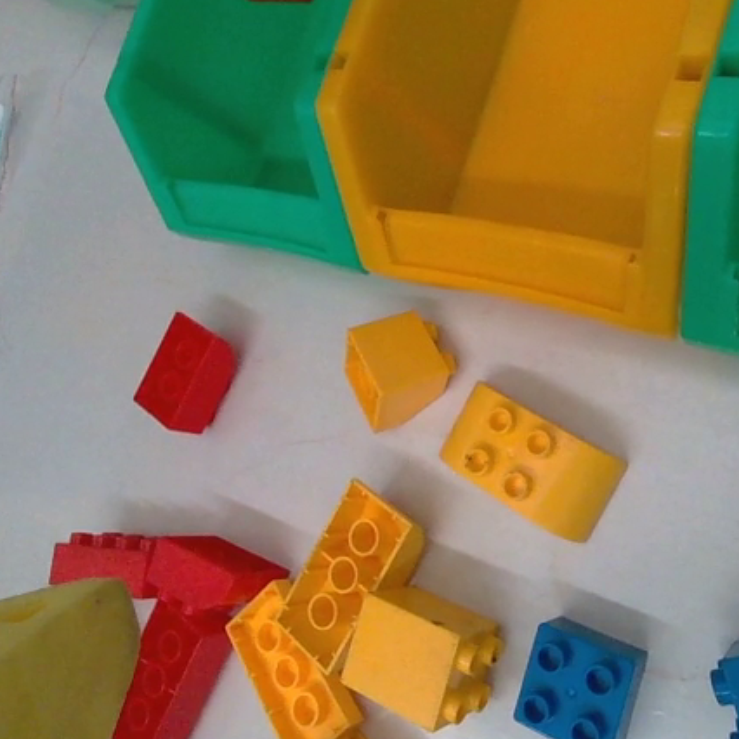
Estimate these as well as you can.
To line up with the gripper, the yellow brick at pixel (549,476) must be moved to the left in this image.
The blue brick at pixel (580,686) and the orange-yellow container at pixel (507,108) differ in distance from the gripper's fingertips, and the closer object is the blue brick.
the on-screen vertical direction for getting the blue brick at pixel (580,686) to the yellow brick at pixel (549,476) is up
